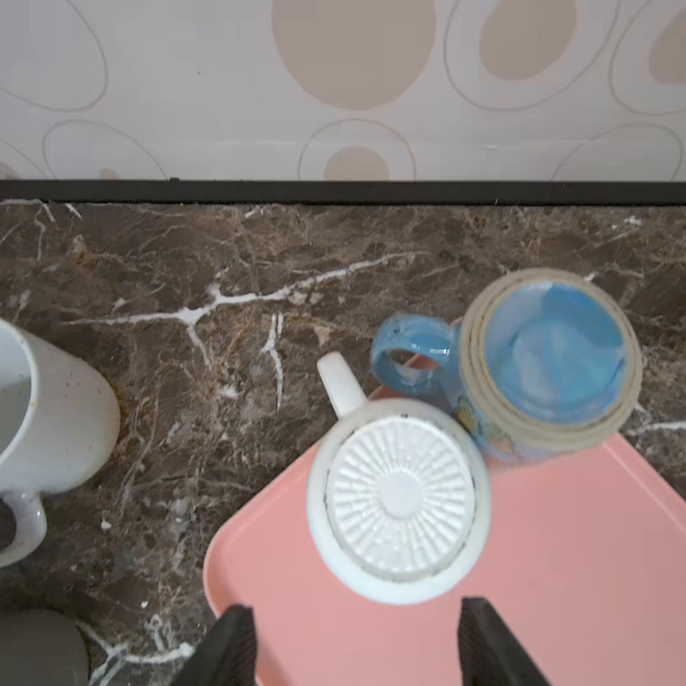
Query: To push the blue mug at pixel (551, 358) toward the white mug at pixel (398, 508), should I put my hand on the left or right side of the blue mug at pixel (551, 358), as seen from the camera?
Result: Right.
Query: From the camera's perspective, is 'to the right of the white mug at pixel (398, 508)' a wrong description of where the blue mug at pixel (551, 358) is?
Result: No.
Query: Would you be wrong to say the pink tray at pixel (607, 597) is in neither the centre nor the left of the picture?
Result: No.
